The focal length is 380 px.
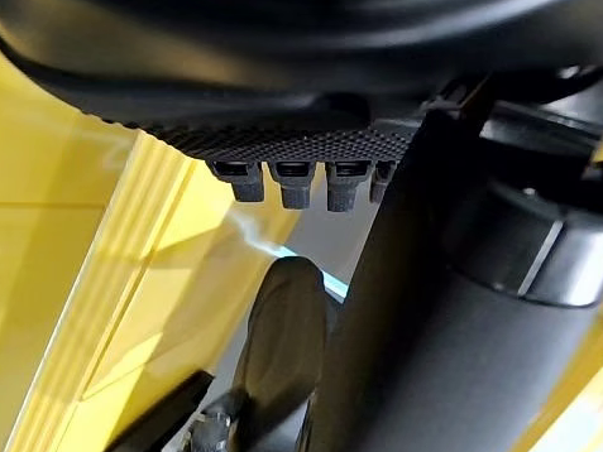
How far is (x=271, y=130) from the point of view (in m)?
0.078

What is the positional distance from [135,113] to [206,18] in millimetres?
25

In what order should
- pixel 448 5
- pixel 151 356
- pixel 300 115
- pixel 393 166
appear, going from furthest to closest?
1. pixel 151 356
2. pixel 393 166
3. pixel 300 115
4. pixel 448 5

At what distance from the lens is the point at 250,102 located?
2.47 inches

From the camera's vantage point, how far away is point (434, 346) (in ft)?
0.196

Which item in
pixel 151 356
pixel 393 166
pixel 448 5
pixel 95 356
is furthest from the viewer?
pixel 151 356

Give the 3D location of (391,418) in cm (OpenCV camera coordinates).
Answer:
(1.6, 3.5, 6.9)

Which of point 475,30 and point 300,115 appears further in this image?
point 300,115

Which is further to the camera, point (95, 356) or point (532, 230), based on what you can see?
point (95, 356)

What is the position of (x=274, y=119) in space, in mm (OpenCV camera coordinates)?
(-5, -19, 70)

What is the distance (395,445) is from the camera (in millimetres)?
70

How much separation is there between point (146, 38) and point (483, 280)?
5.5 cm

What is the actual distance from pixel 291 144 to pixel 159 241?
30.2 cm

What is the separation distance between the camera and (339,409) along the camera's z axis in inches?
3.09

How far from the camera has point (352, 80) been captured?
0.057m

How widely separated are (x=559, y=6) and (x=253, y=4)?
36 millimetres

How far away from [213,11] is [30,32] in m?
0.025

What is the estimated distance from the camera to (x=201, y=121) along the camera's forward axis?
0.231 ft

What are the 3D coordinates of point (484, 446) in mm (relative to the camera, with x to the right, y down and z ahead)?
(33, 39, 66)

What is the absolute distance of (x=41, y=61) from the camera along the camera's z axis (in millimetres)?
57

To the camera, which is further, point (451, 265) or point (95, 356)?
point (95, 356)

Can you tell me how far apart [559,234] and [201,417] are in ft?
0.974

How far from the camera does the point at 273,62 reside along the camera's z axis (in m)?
0.054
